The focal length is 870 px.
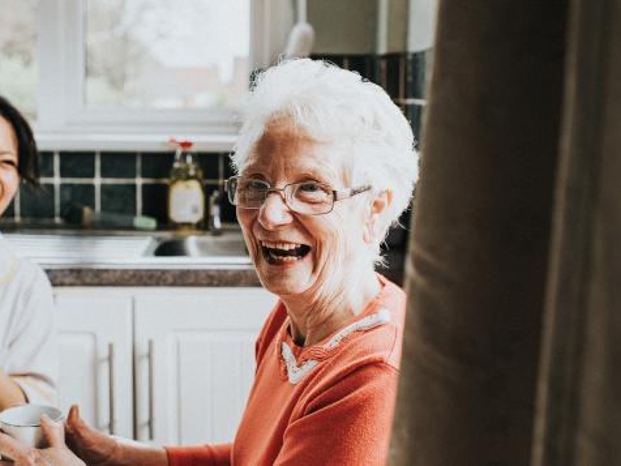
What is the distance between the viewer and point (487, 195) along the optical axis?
276 millimetres

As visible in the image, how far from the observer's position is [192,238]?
2.77 meters

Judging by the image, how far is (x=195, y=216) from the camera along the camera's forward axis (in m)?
2.83

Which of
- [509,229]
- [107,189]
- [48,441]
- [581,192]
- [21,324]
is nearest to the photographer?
[581,192]

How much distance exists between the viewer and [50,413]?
1152 mm

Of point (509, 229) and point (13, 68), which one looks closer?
point (509, 229)

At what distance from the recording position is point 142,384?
228 centimetres

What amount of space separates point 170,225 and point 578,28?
8.88ft

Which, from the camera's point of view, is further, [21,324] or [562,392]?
[21,324]

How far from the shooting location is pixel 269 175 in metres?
1.13

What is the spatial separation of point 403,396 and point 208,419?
209cm

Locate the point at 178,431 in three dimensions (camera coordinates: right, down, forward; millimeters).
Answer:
(-359, 539, 2334)

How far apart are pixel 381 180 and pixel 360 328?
0.20 metres

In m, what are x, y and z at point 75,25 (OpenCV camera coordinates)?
(-0.82, -0.73, 2.98)

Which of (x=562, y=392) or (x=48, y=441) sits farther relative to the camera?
(x=48, y=441)

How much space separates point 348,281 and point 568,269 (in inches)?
36.7

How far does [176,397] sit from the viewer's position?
91.0 inches

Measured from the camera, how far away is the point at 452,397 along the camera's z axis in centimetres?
29

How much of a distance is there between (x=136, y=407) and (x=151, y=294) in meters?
0.32

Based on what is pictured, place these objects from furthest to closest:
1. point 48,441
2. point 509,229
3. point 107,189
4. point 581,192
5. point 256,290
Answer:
point 107,189 → point 256,290 → point 48,441 → point 509,229 → point 581,192

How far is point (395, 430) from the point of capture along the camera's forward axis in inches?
12.6

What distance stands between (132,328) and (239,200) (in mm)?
1173

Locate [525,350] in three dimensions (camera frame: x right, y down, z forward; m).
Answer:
(0.07, 0.04, 0.28)
